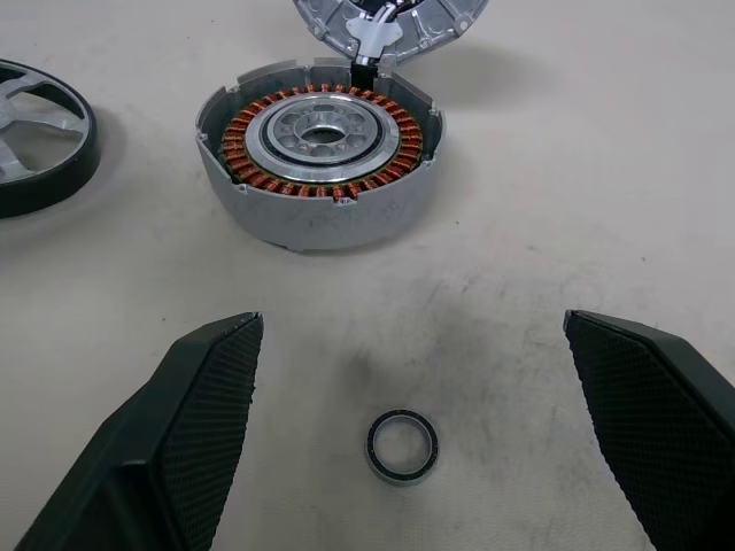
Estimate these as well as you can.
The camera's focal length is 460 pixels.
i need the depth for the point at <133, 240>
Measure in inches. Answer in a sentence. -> Relative to the camera, the point at <133, 240> sits at a depth of 6.6 in.
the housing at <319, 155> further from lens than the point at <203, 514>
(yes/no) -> Yes
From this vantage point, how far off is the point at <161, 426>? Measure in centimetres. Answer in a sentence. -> The camera is separated from the point at <161, 426> by 6.0 cm.
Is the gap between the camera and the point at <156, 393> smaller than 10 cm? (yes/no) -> Yes
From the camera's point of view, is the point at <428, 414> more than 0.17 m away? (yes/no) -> No
